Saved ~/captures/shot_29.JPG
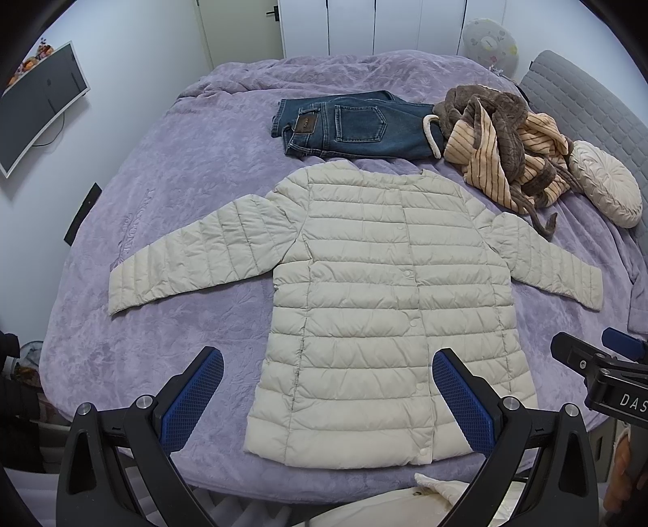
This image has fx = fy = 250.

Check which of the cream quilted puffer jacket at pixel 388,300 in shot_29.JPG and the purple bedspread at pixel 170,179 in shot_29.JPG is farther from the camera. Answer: The purple bedspread
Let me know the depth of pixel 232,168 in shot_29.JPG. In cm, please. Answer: 53.5 cm
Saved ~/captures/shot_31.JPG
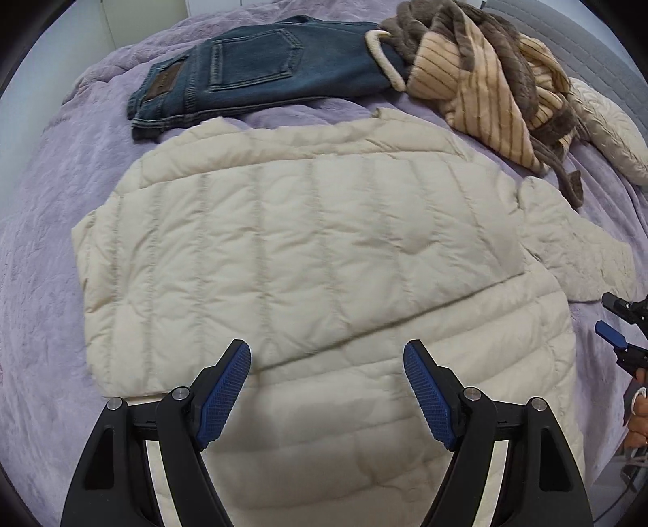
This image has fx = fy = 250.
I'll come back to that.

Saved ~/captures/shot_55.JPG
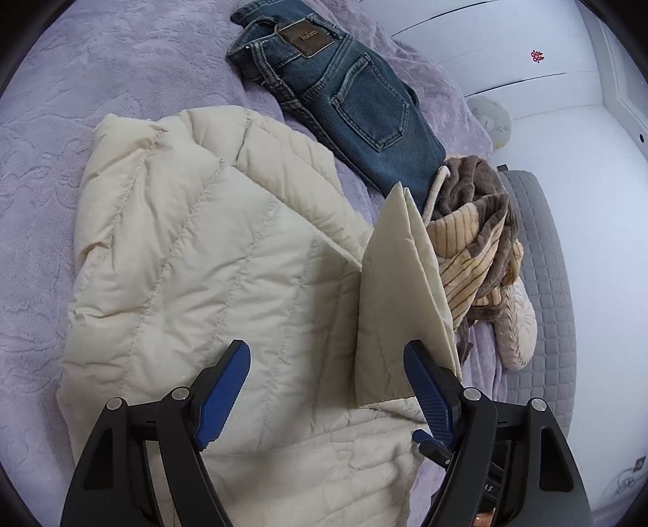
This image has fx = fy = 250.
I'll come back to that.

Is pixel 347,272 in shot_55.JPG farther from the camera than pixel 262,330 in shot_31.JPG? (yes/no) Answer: Yes
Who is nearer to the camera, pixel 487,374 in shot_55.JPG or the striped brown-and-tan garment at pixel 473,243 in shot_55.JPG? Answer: The striped brown-and-tan garment at pixel 473,243 in shot_55.JPG
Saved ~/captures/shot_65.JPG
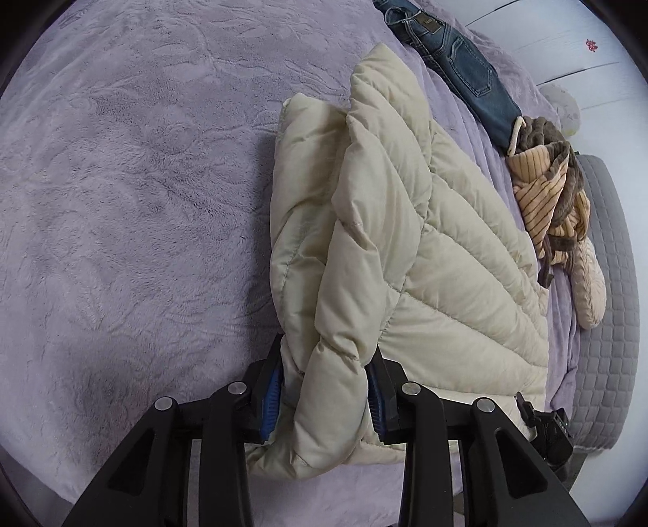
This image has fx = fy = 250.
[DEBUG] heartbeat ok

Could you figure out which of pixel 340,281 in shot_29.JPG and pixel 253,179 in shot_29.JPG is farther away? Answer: Pixel 253,179 in shot_29.JPG
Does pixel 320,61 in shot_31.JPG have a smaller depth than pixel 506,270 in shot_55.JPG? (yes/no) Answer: Yes
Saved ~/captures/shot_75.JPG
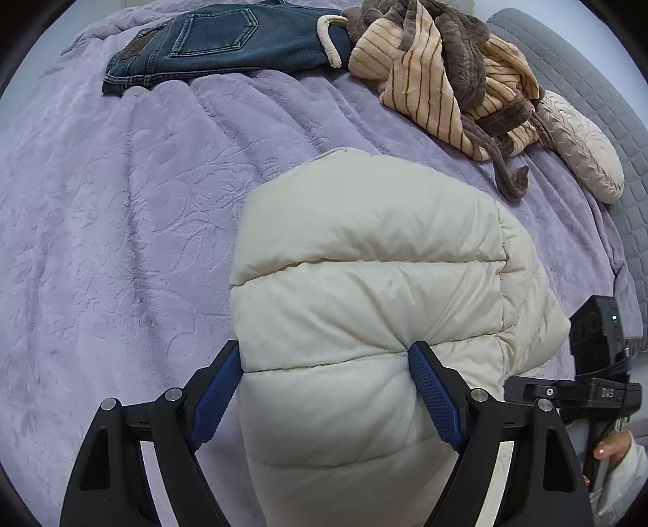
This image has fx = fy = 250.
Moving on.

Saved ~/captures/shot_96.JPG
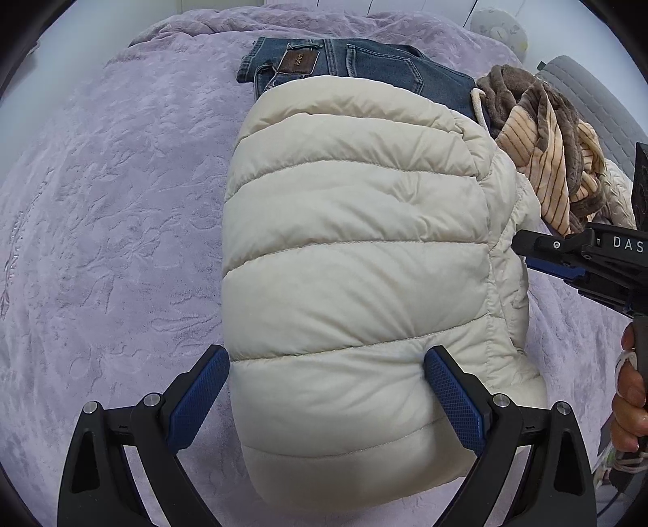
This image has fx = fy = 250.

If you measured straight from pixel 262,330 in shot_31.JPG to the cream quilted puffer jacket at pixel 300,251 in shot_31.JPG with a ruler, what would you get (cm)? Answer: 5.3 cm
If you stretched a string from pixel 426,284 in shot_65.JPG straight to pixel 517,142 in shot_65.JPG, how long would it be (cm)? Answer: 58.2 cm
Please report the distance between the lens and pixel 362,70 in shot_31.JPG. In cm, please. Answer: 25.5 cm
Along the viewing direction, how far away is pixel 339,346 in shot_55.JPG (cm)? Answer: 17.7 cm
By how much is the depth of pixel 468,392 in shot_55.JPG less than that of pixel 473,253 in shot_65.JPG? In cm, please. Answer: 9.2 cm
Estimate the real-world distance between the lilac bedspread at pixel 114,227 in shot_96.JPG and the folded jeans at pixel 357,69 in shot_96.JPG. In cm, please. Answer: 38.9 cm
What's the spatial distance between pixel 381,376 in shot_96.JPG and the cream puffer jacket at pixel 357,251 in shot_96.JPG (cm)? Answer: 5.2 cm
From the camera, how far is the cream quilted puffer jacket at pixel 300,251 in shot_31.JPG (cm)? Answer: 15.3 cm
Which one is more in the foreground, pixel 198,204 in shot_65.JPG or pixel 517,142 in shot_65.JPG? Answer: Pixel 198,204 in shot_65.JPG
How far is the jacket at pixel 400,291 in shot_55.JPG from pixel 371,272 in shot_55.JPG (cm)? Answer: 3.5 cm
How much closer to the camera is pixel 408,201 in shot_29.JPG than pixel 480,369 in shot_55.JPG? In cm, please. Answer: 16.7 cm
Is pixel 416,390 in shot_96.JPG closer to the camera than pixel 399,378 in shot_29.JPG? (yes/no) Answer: Yes
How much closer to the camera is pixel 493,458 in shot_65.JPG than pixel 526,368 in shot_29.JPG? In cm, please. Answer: 24.7 cm
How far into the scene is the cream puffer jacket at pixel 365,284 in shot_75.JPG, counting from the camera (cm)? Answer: 10.9 cm
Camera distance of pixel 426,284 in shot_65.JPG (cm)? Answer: 15.0 cm
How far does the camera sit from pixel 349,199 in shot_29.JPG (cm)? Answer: 45.2 cm
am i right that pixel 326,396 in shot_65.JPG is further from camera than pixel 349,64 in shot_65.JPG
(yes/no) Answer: No
